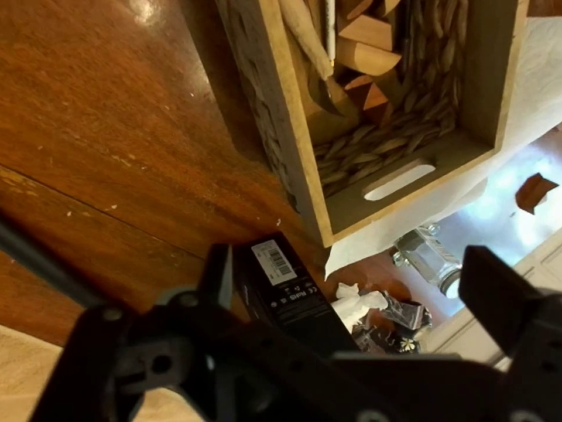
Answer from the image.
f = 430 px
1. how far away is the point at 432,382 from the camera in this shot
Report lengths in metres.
That's 0.089 metres.
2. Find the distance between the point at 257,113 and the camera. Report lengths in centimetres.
About 38.4 centimetres.
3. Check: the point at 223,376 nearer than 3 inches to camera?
No
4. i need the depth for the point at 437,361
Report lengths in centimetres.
Somewhere near 9.6 centimetres.
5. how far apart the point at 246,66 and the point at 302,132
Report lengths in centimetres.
Around 7.9 centimetres.
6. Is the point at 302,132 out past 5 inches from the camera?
Yes
